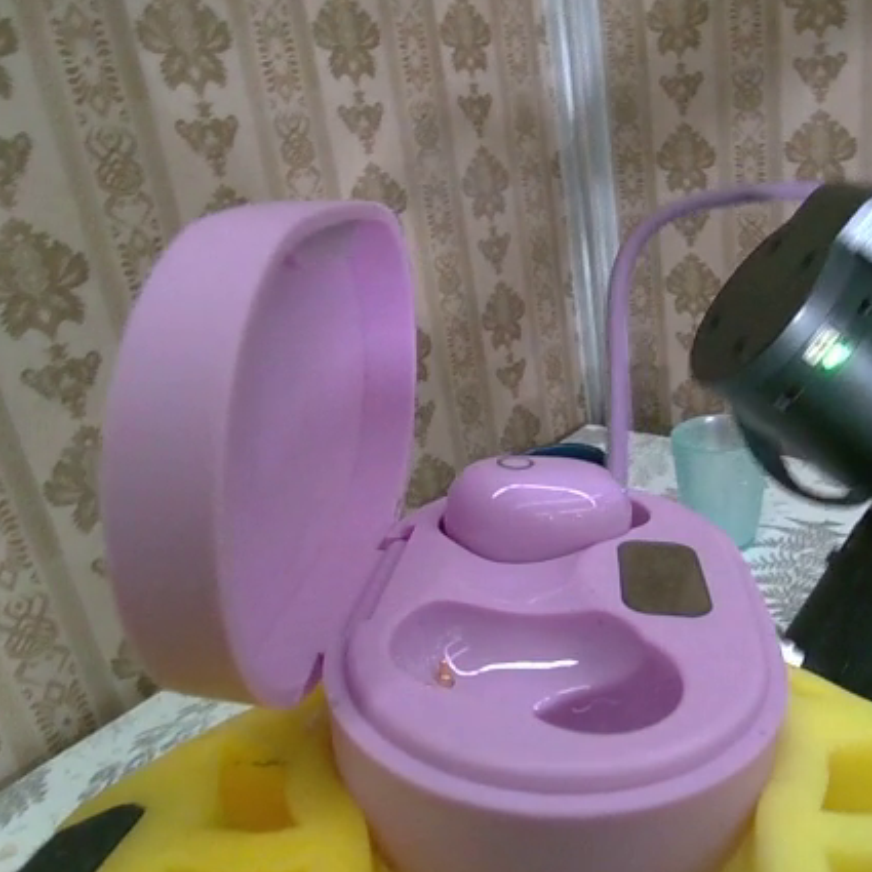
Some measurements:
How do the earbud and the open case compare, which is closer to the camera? The open case.
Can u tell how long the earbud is Approx. 0.8 inches.
